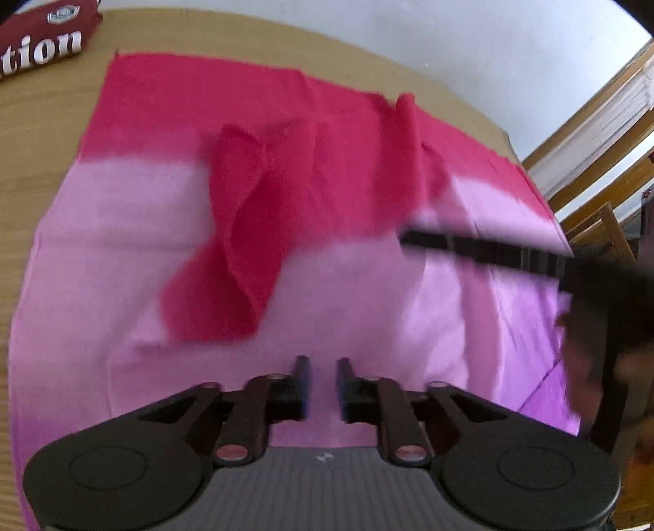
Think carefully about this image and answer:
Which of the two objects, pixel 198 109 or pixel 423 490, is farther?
pixel 198 109

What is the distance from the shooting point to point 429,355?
0.682 feet

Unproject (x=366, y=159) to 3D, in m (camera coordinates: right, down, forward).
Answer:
(0.046, -0.136, 0.294)

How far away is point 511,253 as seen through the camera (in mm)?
128

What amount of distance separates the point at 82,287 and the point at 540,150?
157.5 cm

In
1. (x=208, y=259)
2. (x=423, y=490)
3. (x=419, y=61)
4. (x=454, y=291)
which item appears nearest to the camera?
(x=423, y=490)

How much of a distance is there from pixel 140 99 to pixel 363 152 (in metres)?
0.236

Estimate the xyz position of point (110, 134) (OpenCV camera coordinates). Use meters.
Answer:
(-0.171, -0.125, 0.176)

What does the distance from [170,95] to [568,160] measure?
1980 mm

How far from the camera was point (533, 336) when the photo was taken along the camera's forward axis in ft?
0.975

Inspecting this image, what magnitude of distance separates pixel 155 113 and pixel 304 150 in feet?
0.464

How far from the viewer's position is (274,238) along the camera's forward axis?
0.196 meters

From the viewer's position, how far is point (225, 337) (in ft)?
0.506

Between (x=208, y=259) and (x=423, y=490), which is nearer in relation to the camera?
(x=423, y=490)

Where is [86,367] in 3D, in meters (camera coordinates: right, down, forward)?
(-0.117, 0.039, 0.113)

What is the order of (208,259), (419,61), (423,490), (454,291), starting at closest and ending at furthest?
(423,490) → (208,259) → (454,291) → (419,61)

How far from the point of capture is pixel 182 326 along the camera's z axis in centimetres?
14.7

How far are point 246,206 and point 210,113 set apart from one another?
0.120 meters

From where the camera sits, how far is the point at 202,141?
211 millimetres

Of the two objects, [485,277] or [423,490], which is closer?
[423,490]

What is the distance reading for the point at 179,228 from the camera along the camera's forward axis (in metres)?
0.171

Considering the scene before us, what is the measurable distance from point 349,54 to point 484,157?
1.135 feet

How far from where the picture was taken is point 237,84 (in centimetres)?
27.0
